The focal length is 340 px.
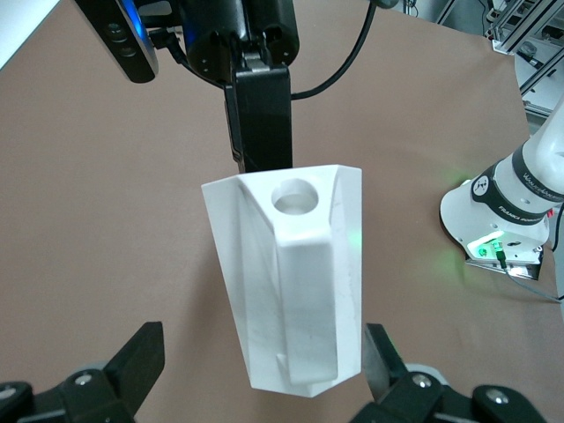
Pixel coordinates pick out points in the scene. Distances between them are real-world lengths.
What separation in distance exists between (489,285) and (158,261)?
0.616 meters

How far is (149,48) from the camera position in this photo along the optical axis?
0.229m

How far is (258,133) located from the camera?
0.230 meters

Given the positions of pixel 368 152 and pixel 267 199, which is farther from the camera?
pixel 368 152

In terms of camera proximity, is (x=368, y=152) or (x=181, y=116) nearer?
(x=181, y=116)

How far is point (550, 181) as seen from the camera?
485 millimetres

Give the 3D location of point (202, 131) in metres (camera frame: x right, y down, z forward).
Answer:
(-0.166, -0.168, 0.685)

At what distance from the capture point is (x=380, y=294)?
60.7 cm

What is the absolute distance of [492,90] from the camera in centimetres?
91.9

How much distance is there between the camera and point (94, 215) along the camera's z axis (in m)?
0.571

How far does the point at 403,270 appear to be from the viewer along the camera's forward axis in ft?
2.082

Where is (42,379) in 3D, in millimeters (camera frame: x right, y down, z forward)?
(-330, 224, 462)

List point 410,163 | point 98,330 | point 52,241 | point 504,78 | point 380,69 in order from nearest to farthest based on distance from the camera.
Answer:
point 98,330, point 52,241, point 410,163, point 380,69, point 504,78

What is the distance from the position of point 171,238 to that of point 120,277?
0.325ft

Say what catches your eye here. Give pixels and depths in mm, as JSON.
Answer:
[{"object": "cup", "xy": [290, 273], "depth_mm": 159}]

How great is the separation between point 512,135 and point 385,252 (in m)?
0.516

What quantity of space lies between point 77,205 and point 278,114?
0.495 m

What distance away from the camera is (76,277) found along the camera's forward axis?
1.723 ft
